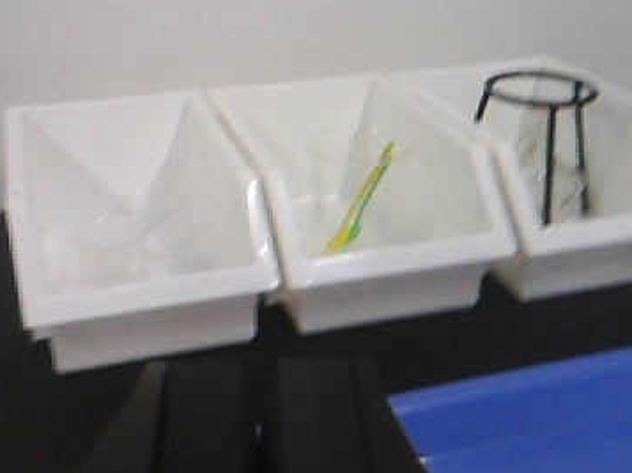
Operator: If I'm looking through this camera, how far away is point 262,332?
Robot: Maybe 59.5 centimetres.
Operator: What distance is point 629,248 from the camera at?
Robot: 63.4 centimetres from the camera.
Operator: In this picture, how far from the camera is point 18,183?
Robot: Its depth is about 54.8 centimetres.
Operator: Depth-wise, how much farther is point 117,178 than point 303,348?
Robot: Depth difference is 13.6 centimetres.
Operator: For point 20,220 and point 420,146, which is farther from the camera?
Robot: Point 420,146 is further.
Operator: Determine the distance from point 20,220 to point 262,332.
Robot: Around 17.8 centimetres.
